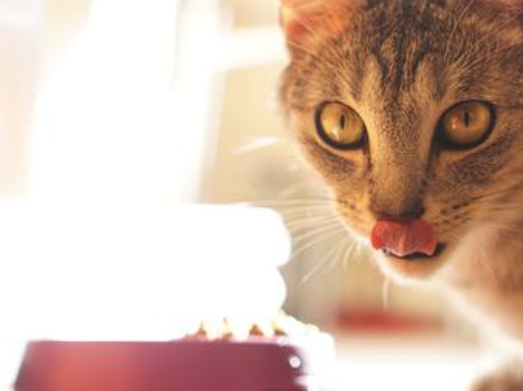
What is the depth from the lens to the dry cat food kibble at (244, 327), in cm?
43.4
